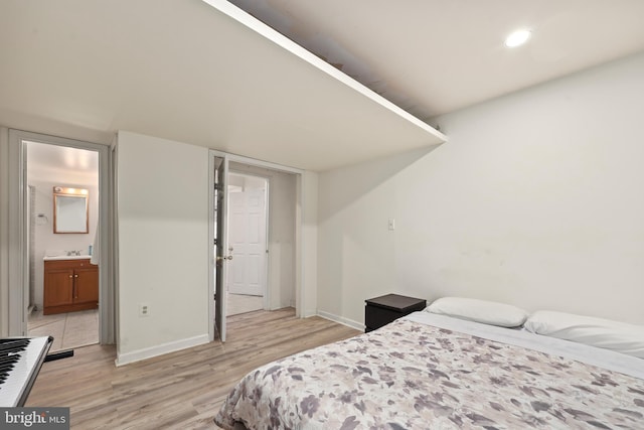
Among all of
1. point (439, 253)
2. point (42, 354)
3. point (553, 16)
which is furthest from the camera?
point (439, 253)

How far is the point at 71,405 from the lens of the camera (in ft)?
6.48

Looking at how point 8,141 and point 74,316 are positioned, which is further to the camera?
point 74,316

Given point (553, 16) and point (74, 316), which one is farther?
point (74, 316)

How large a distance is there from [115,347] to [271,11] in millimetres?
3434

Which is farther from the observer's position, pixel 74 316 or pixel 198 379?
pixel 74 316

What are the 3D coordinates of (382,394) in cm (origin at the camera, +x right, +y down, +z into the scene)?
(25, 75, 118)

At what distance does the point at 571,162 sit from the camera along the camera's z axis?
212cm

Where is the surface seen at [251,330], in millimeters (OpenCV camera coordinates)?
(-880, 1435, 3516)

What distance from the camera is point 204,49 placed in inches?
57.1

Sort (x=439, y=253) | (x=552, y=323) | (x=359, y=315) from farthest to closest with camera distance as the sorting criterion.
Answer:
(x=359, y=315), (x=439, y=253), (x=552, y=323)

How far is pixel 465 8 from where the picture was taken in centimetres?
149

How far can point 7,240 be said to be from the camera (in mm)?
2557

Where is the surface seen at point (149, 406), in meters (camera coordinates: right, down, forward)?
(-1.21, 1.34, 1.98)

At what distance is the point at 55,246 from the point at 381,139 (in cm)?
530

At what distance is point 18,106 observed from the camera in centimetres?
209

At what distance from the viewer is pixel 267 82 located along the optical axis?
176 cm

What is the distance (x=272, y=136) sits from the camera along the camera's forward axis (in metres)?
2.77

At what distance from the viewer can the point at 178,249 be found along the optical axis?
2969 mm

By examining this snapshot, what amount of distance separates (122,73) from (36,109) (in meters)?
1.11

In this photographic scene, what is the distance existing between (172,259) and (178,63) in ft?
6.63

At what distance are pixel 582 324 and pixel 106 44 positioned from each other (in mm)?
3128

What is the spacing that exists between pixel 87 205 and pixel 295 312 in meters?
3.96
